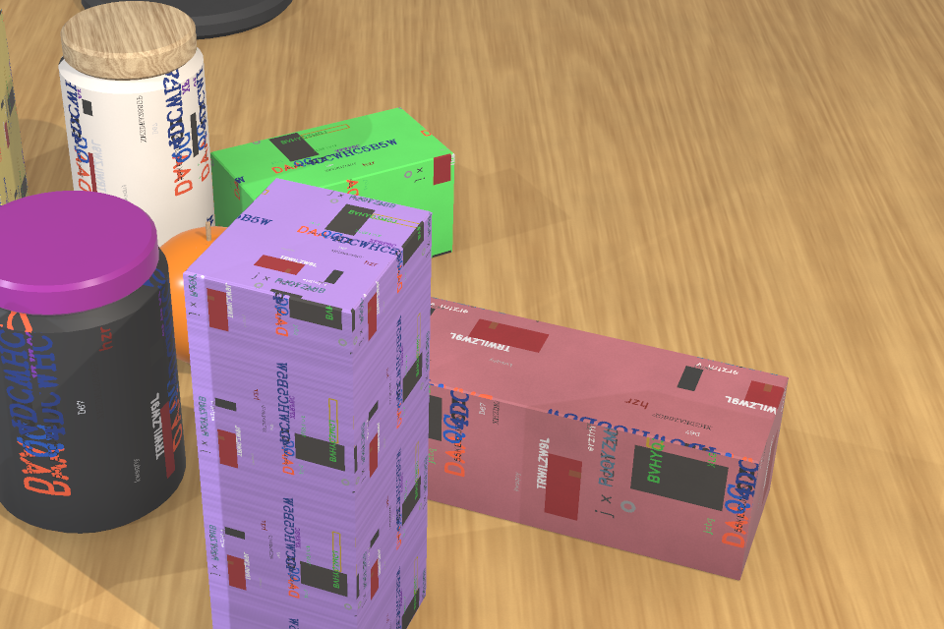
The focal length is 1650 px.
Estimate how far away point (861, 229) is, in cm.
100.2
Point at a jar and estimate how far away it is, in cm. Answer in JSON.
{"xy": [139, 111], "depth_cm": 83.8}
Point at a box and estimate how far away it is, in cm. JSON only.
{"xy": [600, 436], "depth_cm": 72.7}
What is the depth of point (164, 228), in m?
0.88
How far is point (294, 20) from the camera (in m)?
1.23
